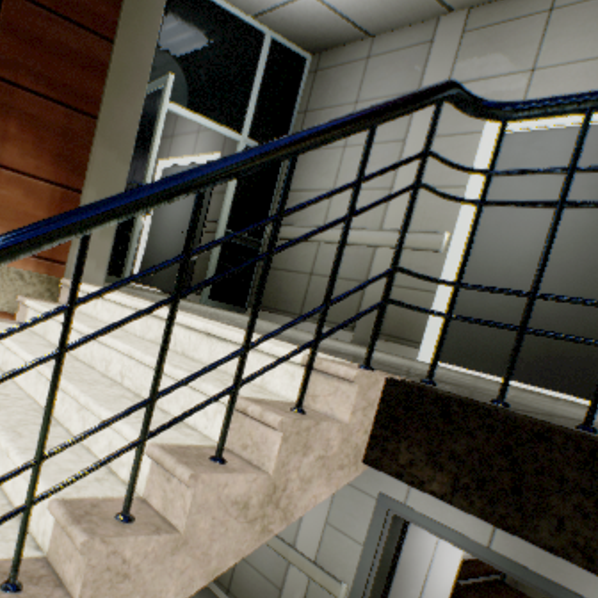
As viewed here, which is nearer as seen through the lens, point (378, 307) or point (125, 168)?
point (378, 307)

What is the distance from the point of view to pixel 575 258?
15.9 ft

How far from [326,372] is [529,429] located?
611 millimetres

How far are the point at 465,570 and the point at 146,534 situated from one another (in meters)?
7.52

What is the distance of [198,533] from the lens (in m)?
1.50

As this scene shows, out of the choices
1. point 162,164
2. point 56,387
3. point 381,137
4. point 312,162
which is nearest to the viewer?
point 56,387

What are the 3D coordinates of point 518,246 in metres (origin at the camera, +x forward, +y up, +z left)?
(5.18, 0.39, -1.74)

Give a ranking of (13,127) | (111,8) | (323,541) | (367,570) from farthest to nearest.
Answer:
(323,541) → (367,570) → (111,8) → (13,127)

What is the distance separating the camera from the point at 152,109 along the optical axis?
5493 millimetres

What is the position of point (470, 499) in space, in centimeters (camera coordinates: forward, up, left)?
(165, -57, -47)

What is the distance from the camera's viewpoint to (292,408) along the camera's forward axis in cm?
182

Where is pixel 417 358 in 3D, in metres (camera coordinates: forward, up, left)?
(5.58, -0.59, -1.05)

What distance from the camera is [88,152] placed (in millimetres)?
3820

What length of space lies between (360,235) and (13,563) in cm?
542

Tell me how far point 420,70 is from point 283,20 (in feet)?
5.53

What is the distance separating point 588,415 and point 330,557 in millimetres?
4662

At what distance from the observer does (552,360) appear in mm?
4774

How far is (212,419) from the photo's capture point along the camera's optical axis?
6.23ft

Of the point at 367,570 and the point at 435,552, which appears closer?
the point at 367,570

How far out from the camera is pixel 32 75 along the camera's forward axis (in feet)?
11.5

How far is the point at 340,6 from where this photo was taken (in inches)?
251

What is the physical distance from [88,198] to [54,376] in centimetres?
286

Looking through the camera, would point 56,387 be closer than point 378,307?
Yes
